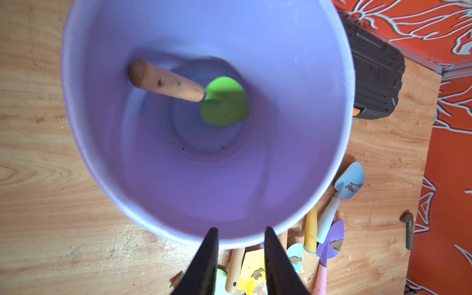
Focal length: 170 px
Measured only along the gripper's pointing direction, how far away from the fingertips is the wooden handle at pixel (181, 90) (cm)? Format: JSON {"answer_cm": 9.4}
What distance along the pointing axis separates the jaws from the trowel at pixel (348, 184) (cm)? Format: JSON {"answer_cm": 26.0}
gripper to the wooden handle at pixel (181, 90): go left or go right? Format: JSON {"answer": "left"}
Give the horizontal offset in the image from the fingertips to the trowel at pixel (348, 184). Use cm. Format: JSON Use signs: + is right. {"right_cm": 27.3}
